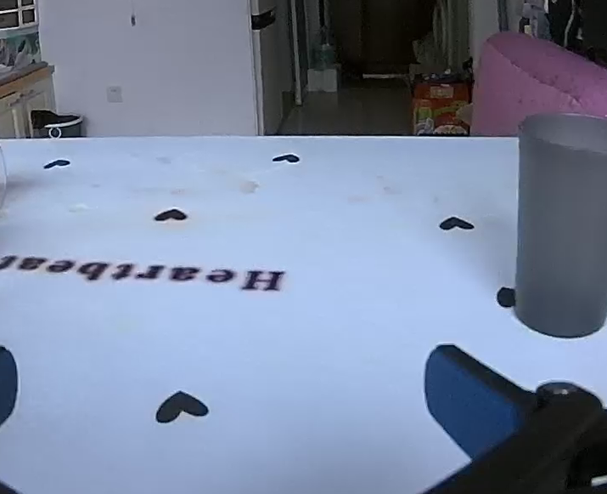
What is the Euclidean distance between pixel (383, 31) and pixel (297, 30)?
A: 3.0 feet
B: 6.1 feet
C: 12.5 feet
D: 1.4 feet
A
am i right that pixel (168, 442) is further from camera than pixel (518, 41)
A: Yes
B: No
B
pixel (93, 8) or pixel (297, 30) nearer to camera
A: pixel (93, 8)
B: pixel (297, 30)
A
